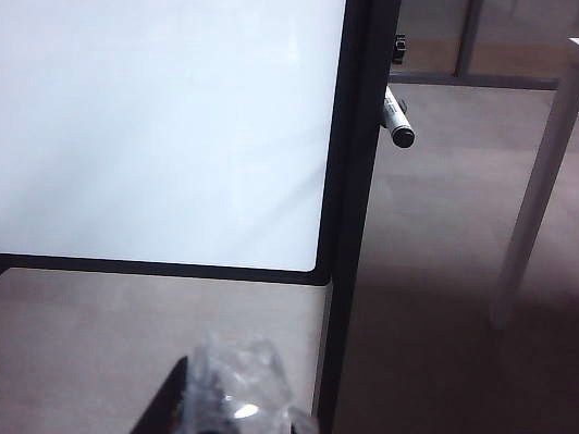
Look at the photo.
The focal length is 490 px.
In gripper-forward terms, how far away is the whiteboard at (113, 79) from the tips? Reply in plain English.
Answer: The remaining forward travel before the fingers are even with the whiteboard is 31.9 centimeters.
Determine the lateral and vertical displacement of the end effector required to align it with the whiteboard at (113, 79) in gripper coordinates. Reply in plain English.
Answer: The in-plane displacement from the gripper axis to the whiteboard at (113, 79) amounts to 10.3 centimeters left and 6.6 centimeters down.
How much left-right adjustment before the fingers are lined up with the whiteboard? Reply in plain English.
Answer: Measured sideways from the fingers, the position of the whiteboard is 10.3 centimeters left.
